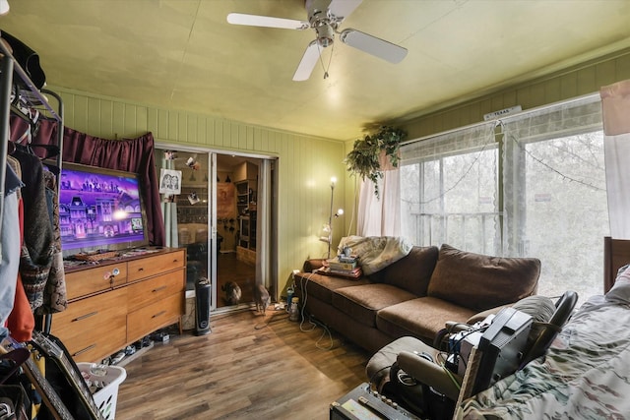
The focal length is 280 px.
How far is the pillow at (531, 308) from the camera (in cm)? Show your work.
Endpoints: (512, 307), (555, 307)
True span ~ 18.2 cm
Span in the image = 555 - 512 = 43 px
Depth = focal length * true span / span in the image = 280 * 18.2 / 43 = 118.5 cm
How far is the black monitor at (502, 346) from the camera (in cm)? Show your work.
Endpoints: (508, 307), (482, 391)
True span ~ 26.9 cm
Span in the image = sqrt((508 - 482)**2 + (391 - 307)**2) = 88 px
Depth = focal length * true span / span in the image = 280 * 26.9 / 88 = 85.6 cm
